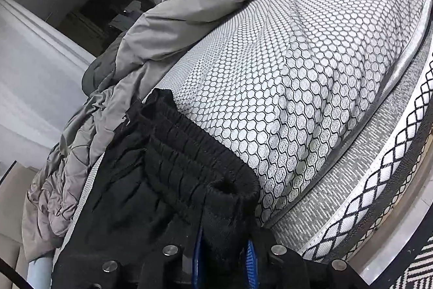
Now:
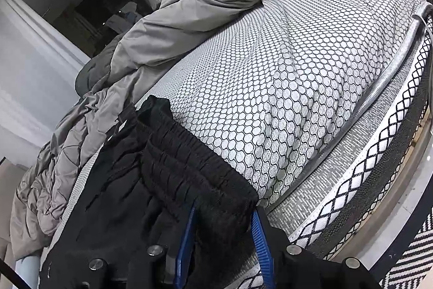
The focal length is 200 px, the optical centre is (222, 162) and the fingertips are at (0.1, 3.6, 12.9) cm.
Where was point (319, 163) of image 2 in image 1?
[342, 153]
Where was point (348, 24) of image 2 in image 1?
[361, 1]
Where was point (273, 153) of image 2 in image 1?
[290, 142]
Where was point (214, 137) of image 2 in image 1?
[223, 127]
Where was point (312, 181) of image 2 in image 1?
[336, 174]
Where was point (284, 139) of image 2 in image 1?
[303, 126]
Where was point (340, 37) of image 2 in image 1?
[354, 14]
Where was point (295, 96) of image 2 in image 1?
[312, 76]
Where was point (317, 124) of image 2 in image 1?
[340, 107]
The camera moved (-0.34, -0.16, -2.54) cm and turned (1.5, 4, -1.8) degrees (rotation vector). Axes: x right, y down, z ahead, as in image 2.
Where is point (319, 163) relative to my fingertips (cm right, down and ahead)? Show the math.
Match in image 1: (342, 153)
Lens distortion: too large to triangulate
Estimated depth ≈ 17.5 cm
Right of the camera ≈ 9.3 cm
Down from the camera ≈ 0.1 cm
From the fingertips = (right, down, depth) − fingertips = (9.3, 0.1, 17.5) − (0.1, 3.6, 12.9) = (9.2, -3.5, 4.6) cm
Would the fingertips close on that exact spot? no
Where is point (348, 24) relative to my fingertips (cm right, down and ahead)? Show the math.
Match in image 1: (361, 1)
Lens distortion: too large to triangulate
Estimated depth ≈ 16.7 cm
Right of the camera ≈ 15.8 cm
Down from the camera ≈ -17.3 cm
From the fingertips = (right, down, depth) − fingertips = (15.8, -17.3, 16.7) − (0.1, 3.6, 12.9) = (15.7, -20.9, 3.8) cm
Would the fingertips close on that exact spot? no
